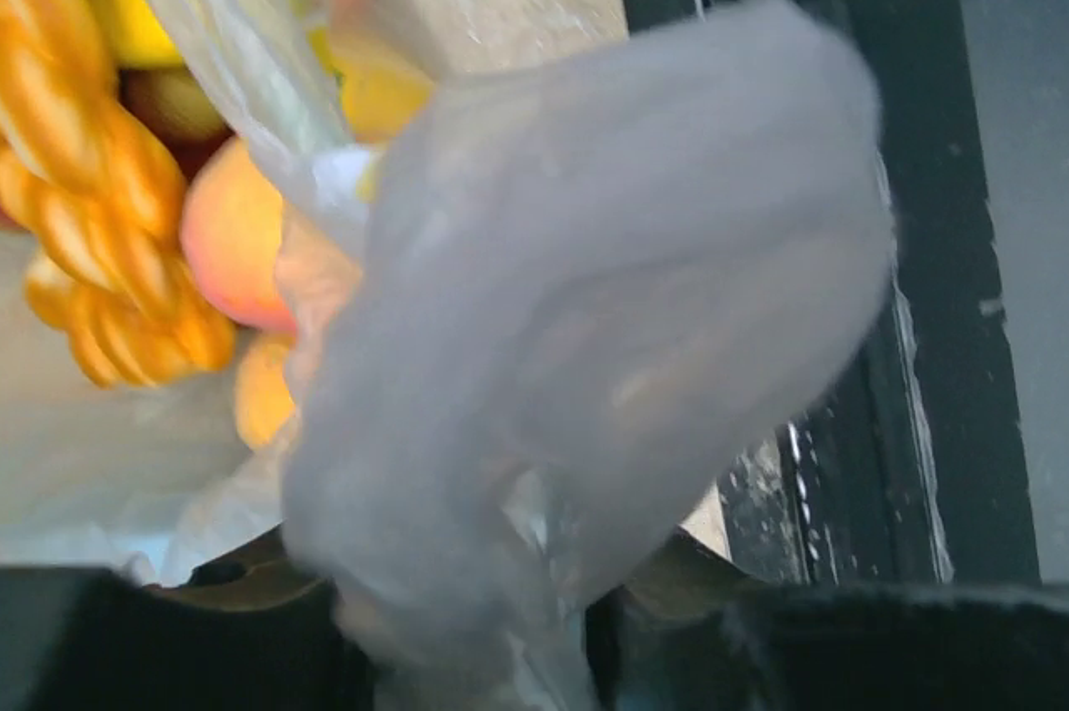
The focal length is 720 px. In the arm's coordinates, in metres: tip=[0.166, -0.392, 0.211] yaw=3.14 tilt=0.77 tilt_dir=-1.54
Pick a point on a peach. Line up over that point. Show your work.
Peach: at (231, 222)
Spot straight below the gripper: (531, 338)
Error right in the picture ≈ -0.090 m
Error up in the picture ≈ 0.048 m
Picture right, in the arm's axes = (cos(yaw), sin(yaw)) = (cos(3.14), sin(3.14)) = (-1.000, 0.002)
Picture up, in the arm's axes = (-sin(yaw), cos(yaw)) = (-0.002, -1.000)
Move = error right × picture right + error up × picture up = -0.090 × (-1.000, 0.002) + 0.048 × (-0.002, -1.000) = (0.090, -0.048) m
New position = tip + move = (0.166, -0.392) + (0.090, -0.048) = (0.256, -0.440) m
Length of the move = √(0.090² + (-0.048)²) = 0.102 m
Lined up before moving (within 0.02 m)? 0.102 ≥ 0.02, so no
